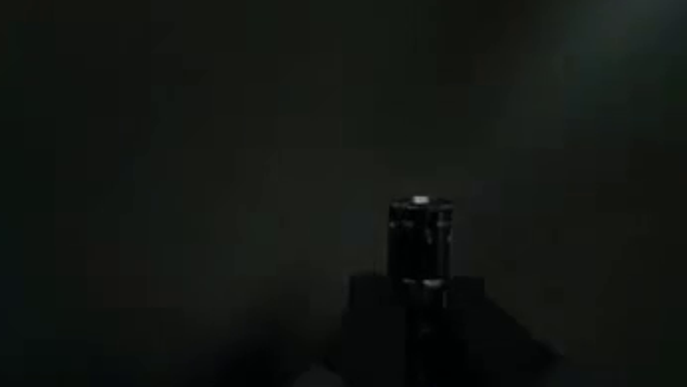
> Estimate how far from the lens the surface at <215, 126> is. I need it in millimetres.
148 millimetres
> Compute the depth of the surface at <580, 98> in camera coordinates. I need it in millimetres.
192 millimetres
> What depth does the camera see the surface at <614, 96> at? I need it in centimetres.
19.7 centimetres
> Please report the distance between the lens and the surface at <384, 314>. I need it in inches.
3.4 inches
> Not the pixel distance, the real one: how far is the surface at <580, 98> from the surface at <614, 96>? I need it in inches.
0.5 inches
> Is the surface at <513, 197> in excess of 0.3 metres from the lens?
no
